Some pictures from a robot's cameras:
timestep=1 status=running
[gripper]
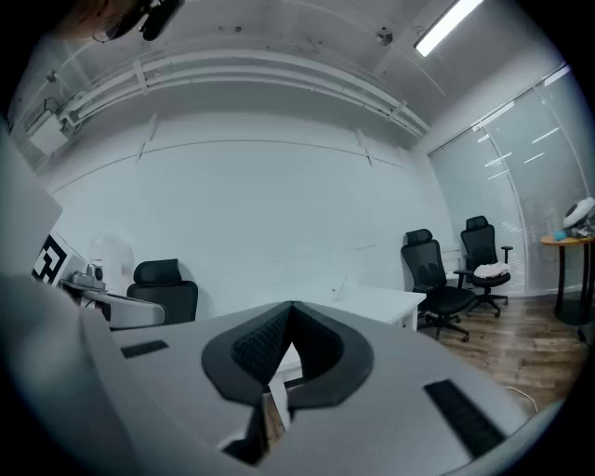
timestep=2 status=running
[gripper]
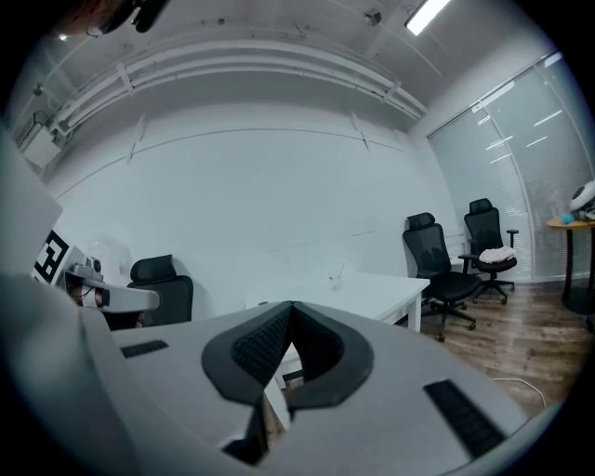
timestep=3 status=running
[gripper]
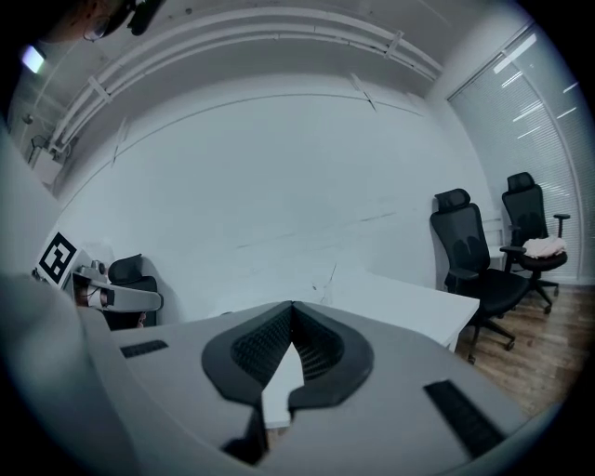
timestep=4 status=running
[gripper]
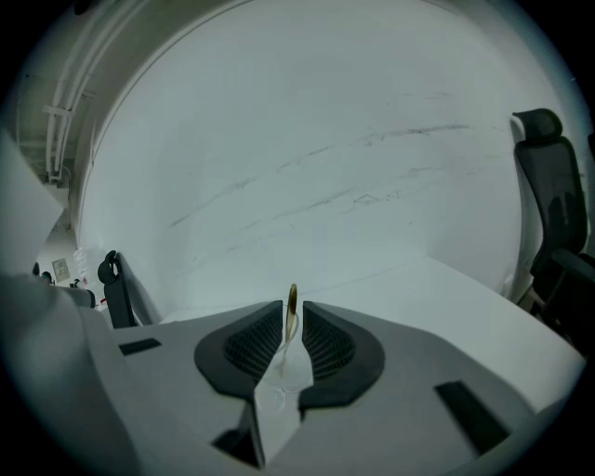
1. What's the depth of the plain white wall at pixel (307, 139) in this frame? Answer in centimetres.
approximately 28.5 cm
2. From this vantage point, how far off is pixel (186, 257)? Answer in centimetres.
approximately 39.4 cm
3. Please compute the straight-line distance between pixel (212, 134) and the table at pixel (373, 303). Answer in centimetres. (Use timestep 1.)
approximately 184.7 cm
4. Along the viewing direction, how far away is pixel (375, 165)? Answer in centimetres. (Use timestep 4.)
approximately 27.5 cm
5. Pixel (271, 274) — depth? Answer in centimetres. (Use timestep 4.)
approximately 35.6 cm
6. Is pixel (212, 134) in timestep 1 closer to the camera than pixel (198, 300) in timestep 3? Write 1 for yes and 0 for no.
0
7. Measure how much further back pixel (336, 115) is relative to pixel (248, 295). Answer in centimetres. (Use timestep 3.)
approximately 17.1 cm
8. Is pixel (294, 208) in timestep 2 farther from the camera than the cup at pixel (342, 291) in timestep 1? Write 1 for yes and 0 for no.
1
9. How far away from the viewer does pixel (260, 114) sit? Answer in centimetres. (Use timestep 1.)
approximately 124.1 cm
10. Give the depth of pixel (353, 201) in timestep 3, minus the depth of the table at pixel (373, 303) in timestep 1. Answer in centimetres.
12.8 cm
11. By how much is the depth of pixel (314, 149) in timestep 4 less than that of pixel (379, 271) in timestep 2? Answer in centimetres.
91.0 cm
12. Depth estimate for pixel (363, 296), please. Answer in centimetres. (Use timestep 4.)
approximately 31.9 cm
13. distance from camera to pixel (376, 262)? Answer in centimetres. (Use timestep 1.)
approximately 126.5 cm
